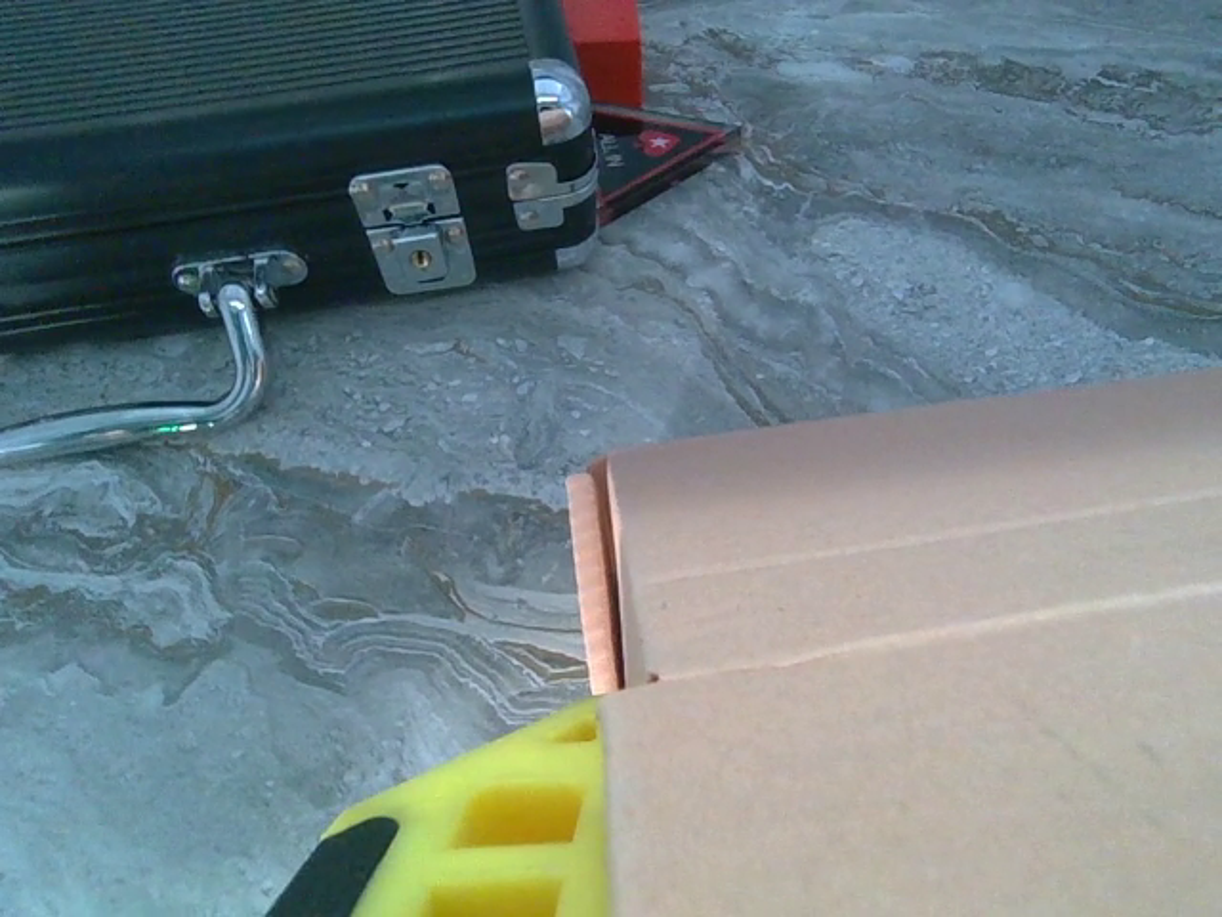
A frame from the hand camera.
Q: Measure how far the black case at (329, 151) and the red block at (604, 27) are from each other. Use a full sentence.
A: The vector from the black case at (329, 151) to the red block at (604, 27) has a length of 13.5 centimetres.
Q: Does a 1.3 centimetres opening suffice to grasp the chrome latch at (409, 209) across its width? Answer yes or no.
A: No
